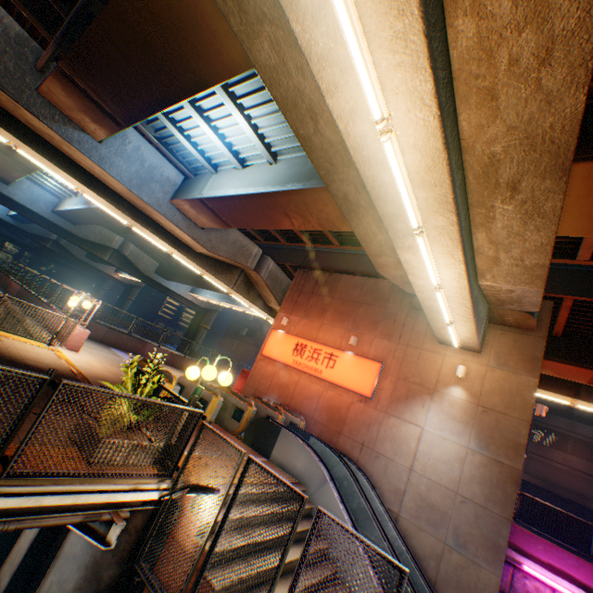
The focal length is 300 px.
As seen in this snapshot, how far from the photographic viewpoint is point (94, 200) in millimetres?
13719

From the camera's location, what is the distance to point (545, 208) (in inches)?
206

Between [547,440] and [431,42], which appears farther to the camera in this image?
[547,440]

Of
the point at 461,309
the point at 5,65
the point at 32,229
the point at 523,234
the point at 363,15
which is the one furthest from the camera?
the point at 32,229

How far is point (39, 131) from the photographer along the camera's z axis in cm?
1089

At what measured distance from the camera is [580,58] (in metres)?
3.33

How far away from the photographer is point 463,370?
11031 millimetres

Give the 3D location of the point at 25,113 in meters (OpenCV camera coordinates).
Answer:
(-9.20, -6.22, 10.07)

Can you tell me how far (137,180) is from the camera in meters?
12.7

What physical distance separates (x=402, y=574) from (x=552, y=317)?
45.5ft

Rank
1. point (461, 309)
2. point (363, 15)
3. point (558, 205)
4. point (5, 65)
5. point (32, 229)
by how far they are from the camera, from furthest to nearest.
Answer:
1. point (32, 229)
2. point (5, 65)
3. point (461, 309)
4. point (558, 205)
5. point (363, 15)

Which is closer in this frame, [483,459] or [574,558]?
[483,459]

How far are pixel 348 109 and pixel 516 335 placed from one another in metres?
10.8

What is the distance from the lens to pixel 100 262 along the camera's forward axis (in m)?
51.5

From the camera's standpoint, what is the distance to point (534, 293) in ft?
25.6

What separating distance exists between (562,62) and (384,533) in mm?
10964

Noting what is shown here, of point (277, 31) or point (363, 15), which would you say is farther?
point (277, 31)

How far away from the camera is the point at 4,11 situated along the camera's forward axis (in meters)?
9.12

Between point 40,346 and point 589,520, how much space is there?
4090cm

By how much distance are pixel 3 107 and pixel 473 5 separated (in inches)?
573

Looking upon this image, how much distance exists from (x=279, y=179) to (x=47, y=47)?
31.2 ft

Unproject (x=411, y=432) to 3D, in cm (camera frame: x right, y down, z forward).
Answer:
(441, 519, 1133)

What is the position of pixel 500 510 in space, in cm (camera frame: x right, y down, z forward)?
(631, 660, 916)
